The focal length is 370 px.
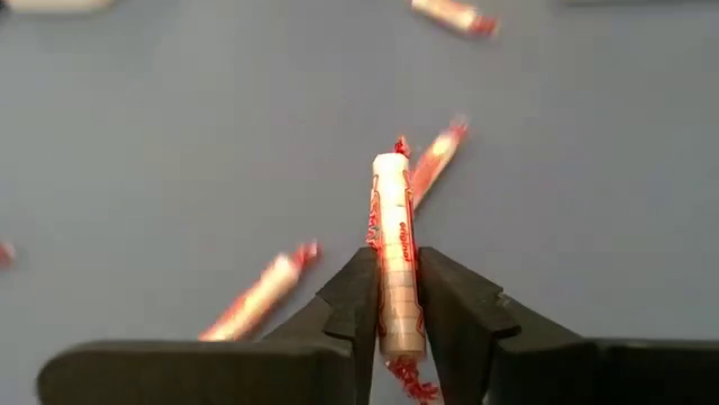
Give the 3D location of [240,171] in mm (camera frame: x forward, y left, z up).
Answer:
(206, 69, 20)

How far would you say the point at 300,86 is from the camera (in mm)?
248

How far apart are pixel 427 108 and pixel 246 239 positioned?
0.129m

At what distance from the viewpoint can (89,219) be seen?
0.649ft

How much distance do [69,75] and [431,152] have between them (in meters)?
0.304

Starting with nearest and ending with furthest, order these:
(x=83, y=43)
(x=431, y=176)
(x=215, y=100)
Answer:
(x=431, y=176)
(x=215, y=100)
(x=83, y=43)

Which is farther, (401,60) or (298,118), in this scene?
(401,60)

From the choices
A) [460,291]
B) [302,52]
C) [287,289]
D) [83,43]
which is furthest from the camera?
[83,43]

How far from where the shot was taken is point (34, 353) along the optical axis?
15.6 cm

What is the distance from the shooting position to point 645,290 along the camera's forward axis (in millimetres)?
143

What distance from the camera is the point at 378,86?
9.37 inches

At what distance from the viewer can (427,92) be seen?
22.9cm

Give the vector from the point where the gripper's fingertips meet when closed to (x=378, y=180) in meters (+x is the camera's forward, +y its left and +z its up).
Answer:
(0.008, 0.005, 0.027)

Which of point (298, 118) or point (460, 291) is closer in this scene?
point (460, 291)

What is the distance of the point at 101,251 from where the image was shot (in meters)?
0.184

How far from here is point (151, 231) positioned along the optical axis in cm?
18.8

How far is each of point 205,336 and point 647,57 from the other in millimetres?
295

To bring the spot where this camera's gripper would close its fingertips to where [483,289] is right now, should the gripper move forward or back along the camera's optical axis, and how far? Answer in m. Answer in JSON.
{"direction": "back", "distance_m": 0.034}

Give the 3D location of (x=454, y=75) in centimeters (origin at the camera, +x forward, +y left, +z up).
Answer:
(23.6, -6.0, 8.4)

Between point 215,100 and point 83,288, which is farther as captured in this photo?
point 215,100

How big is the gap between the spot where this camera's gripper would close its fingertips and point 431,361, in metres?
0.050

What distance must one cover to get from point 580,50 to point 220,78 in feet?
0.816

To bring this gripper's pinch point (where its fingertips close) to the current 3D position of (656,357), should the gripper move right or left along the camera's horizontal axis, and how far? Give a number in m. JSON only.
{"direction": "right", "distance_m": 0.018}

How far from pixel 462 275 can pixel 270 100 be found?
0.199 m

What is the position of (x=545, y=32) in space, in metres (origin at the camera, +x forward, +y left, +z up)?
(0.254, -0.129, 0.122)

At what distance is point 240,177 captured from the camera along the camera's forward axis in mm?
204

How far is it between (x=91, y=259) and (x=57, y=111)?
15.2 centimetres
